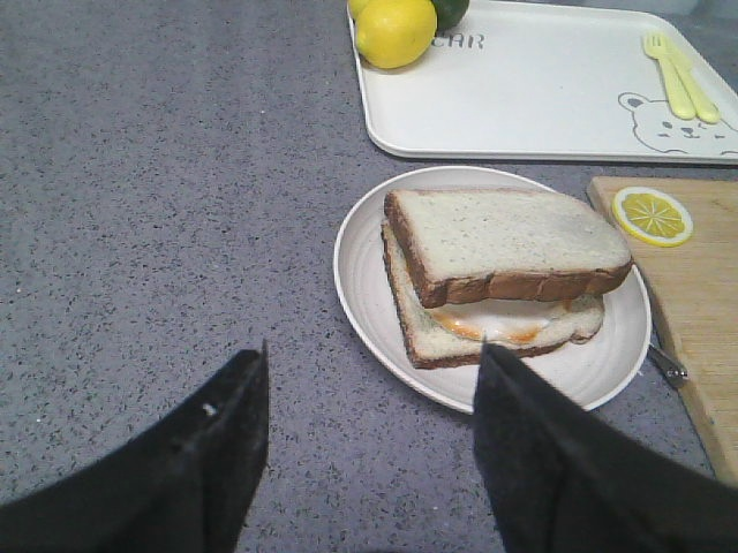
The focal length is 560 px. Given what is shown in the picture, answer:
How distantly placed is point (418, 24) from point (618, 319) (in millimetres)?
307

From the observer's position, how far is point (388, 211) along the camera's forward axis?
0.38 meters

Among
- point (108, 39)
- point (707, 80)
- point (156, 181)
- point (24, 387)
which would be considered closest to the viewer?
point (24, 387)

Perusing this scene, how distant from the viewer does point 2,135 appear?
42.0cm

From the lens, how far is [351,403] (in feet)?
1.03

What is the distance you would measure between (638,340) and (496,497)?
0.899 feet

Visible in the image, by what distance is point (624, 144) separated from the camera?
505 mm

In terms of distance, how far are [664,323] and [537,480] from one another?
0.32 metres

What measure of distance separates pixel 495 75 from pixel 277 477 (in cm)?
42.8

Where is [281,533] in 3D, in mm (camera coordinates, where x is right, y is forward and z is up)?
(-41, 266, -132)

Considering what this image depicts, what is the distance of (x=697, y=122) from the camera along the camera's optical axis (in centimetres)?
54.1

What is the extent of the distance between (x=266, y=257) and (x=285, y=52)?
0.835 feet

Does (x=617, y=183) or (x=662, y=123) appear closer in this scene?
(x=617, y=183)

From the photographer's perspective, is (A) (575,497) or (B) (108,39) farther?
(B) (108,39)

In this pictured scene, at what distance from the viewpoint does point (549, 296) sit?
321mm

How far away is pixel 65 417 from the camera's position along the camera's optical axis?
28.9 centimetres

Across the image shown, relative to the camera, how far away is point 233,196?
1.333ft

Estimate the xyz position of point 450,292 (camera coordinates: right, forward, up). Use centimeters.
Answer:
(4.3, 30.2, -2.2)

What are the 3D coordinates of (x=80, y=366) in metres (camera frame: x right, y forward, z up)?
(-0.157, 0.308, -0.063)

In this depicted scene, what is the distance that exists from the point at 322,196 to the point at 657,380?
0.25 m

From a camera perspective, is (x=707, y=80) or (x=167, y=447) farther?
(x=707, y=80)

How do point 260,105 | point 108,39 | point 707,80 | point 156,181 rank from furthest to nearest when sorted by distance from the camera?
point 707,80 > point 108,39 > point 260,105 > point 156,181

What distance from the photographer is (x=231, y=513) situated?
9.2cm
